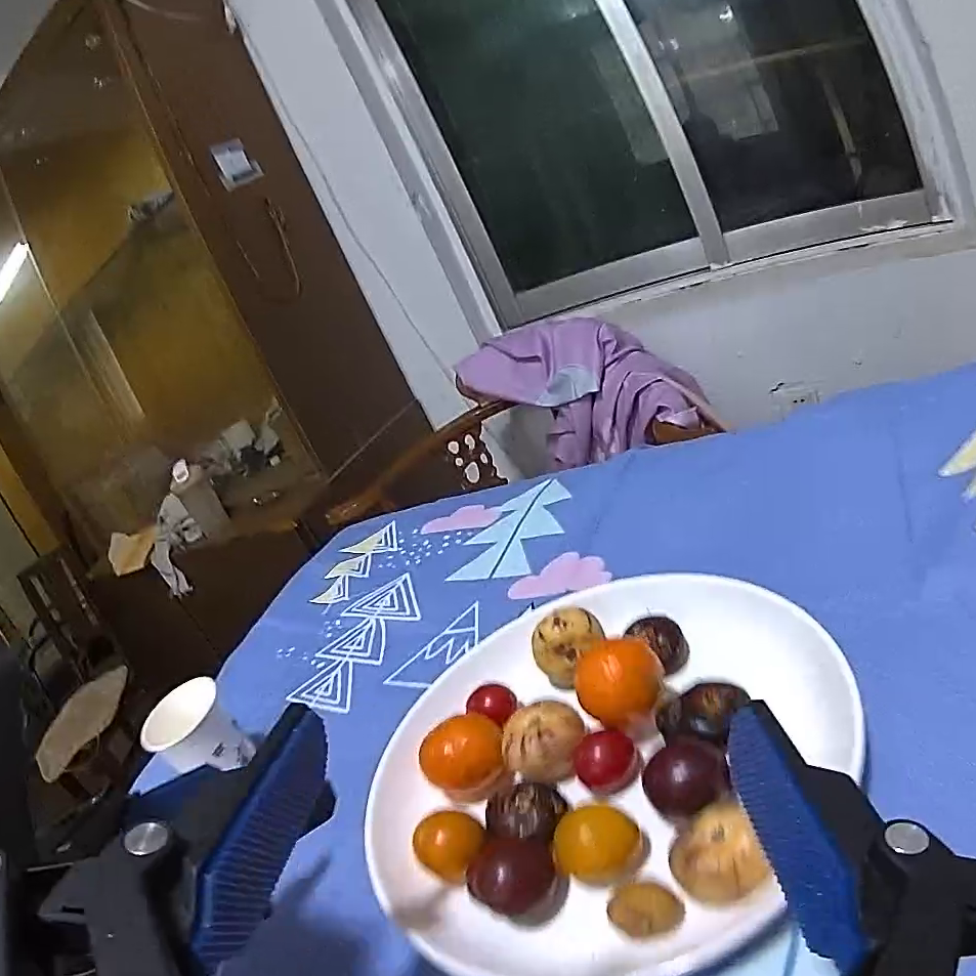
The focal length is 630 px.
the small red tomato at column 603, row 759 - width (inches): 1.2
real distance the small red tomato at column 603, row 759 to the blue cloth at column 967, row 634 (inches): 8.3
